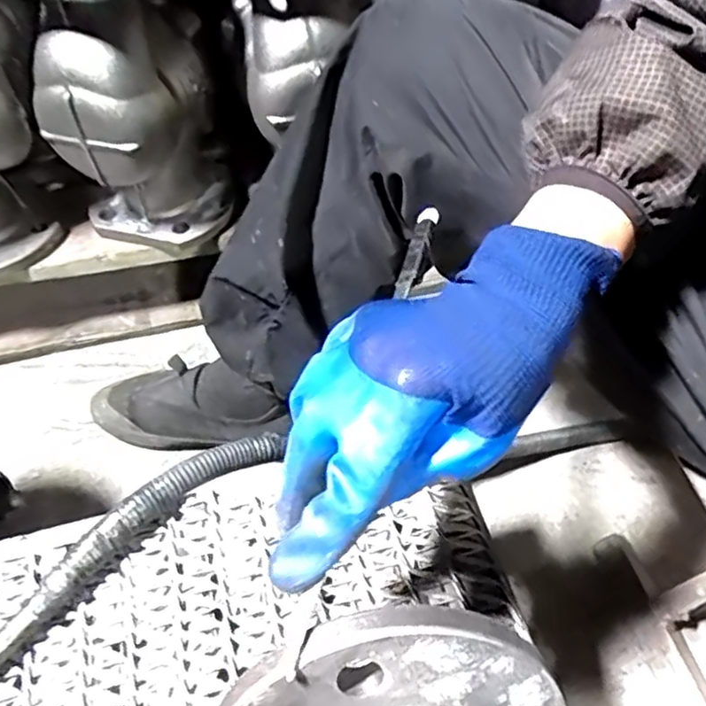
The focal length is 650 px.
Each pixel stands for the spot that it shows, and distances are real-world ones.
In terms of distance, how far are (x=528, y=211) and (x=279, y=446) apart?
26.1 centimetres

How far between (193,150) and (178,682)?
1.749ft

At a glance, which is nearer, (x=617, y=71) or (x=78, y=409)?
(x=617, y=71)

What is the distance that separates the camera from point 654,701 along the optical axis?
53.9 centimetres

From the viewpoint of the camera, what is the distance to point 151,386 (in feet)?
2.31

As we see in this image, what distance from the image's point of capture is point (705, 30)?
0.28 metres

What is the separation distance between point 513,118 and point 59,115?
0.43 meters

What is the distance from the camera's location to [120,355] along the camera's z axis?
812 millimetres

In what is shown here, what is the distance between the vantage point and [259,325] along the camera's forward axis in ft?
1.95

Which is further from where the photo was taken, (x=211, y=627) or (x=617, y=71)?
(x=211, y=627)

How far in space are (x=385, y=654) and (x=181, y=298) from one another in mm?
644

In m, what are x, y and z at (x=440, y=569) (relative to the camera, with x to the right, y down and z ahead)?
(0.057, 0.140, 0.419)

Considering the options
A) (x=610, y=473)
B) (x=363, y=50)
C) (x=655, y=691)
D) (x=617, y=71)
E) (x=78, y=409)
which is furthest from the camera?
(x=78, y=409)

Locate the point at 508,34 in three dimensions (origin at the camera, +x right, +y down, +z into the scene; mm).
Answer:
(94, -193, 394)

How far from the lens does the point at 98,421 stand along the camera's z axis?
731 millimetres

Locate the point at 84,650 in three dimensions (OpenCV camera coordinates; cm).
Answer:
(-15.9, 17.7, 39.6)

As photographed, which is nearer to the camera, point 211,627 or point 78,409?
point 211,627

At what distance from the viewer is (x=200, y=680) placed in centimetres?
38.1

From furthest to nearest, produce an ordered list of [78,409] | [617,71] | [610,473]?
[78,409] > [610,473] > [617,71]

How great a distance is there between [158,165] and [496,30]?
39.3 centimetres

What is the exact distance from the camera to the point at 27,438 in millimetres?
737

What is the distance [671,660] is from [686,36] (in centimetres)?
48.9

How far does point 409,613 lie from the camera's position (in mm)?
256
